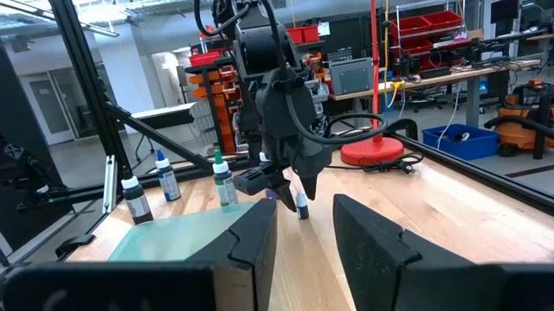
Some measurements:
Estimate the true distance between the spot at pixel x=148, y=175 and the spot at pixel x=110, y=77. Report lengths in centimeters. Around 480 cm, point to point.
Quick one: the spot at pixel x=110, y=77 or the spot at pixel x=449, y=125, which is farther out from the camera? Looks like the spot at pixel x=110, y=77.
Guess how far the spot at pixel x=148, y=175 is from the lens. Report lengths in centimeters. About 76 cm.
